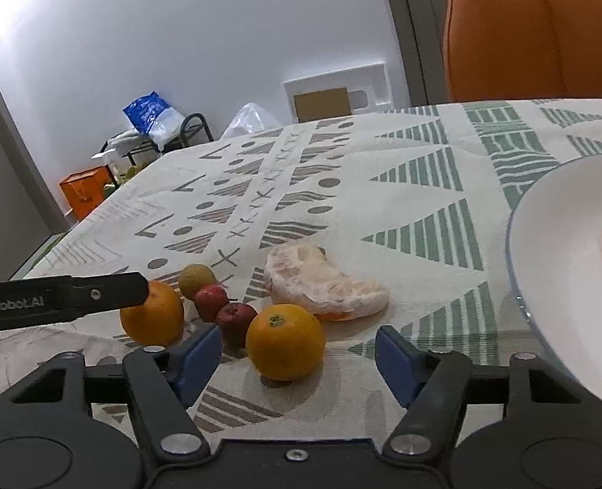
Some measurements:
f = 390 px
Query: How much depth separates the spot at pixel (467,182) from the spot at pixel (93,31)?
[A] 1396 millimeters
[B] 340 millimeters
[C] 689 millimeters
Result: [A] 1396 millimeters
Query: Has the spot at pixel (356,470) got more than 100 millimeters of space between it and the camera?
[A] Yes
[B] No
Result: [B] No
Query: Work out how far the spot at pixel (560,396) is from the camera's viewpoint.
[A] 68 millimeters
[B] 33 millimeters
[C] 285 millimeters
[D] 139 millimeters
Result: [A] 68 millimeters
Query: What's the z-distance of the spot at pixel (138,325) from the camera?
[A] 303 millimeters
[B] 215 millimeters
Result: [B] 215 millimeters
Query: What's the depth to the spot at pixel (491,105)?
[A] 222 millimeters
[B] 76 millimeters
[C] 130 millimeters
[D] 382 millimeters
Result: [D] 382 millimeters
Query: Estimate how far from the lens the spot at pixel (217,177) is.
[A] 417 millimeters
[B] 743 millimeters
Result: [A] 417 millimeters
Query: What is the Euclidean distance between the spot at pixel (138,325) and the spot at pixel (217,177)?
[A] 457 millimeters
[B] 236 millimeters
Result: [B] 236 millimeters
